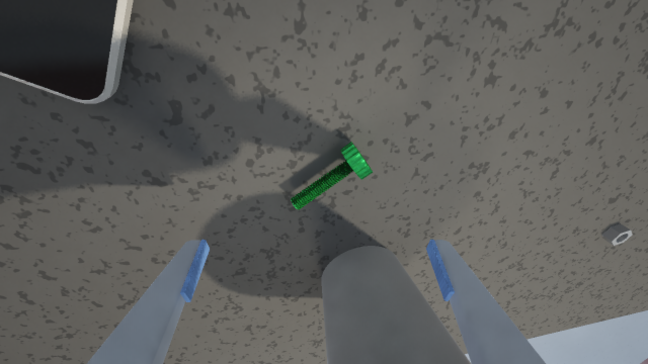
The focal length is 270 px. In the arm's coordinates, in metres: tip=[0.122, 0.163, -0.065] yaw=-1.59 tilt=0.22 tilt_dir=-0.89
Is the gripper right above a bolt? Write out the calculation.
Bolt: pixel (334, 176)
Spot straight below the gripper: (308, 199)
Gap right in the image ≈ 0.014 m
Gap up in the image ≈ 0.014 m
Image right, in the arm's axes = (cos(yaw), sin(yaw)) = (cos(-1.59), sin(-1.59)) = (-0.019, -1.000)
Image up, in the arm's axes = (-sin(yaw), cos(yaw)) = (1.000, -0.019)
Move = gap right × image right + gap up × image up = 0.014 × (-0.019, -1.000) + 0.014 × (1.000, -0.019) = (0.014, -0.014) m
New position = tip + move = (0.122, 0.163) + (0.014, -0.014) = (0.136, 0.149) m
Length of the move = √(0.014² + (-0.014)²) = 0.01980 m
Lined up (within 0.02 m)? 0.01980 < 0.02, so yes
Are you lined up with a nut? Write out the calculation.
Nut: pixel (617, 234)
Spot straight below the gripper: (308, 199)
Gap right in the image ≈ 0.262 m
Gap up in the image ≈ -0.073 m
Image right, in the arm's axes = (cos(yaw), sin(yaw)) = (cos(-1.59), sin(-1.59)) = (-0.019, -1.000)
Image up, in the arm's axes = (-sin(yaw), cos(yaw)) = (1.000, -0.019)
Move = gap right × image right + gap up × image up = 0.262 × (-0.019, -1.000) + (-0.073) × (1.000, -0.019) = (-0.078, -0.261) m
New position = tip + move = (0.122, 0.163) + (-0.078, -0.261) = (0.044, -0.098) m
Length of the move = √((-0.078)² + (-0.261)²) = 0.272 m
Lined up (within 0.02 m)? 0.272 ≥ 0.02, so no
